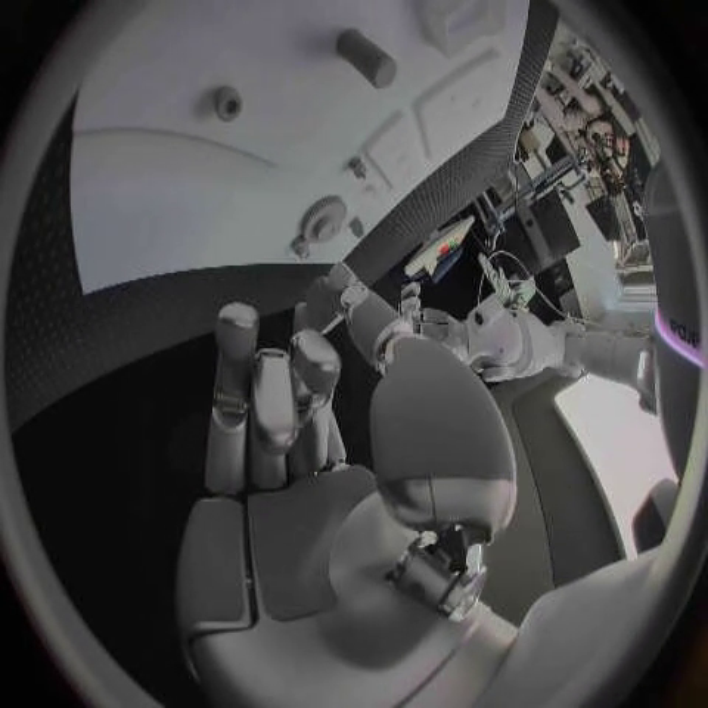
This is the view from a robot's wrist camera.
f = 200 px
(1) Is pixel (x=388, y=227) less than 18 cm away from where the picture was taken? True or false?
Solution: False.
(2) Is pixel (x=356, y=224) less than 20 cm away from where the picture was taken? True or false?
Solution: False.
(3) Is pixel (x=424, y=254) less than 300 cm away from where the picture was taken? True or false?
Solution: True.
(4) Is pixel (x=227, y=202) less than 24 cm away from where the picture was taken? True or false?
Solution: True.
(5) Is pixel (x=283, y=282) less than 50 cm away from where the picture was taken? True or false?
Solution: True.
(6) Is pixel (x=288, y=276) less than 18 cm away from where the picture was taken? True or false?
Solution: False.
